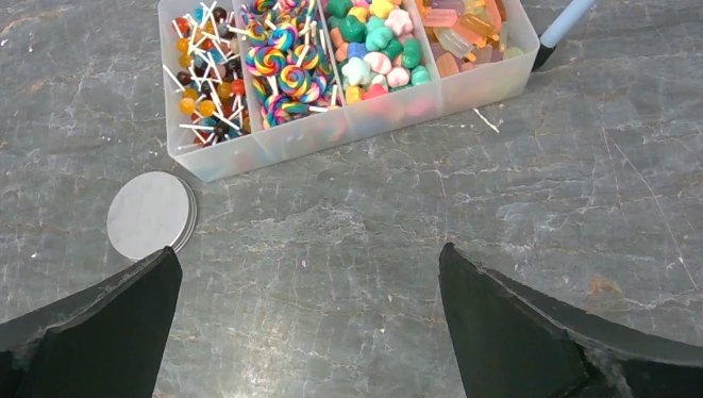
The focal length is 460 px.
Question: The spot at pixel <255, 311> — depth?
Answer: About 35.9 centimeters.

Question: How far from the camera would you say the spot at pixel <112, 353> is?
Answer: About 9.6 centimeters.

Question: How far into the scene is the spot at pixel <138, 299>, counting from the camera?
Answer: About 11.0 centimeters.

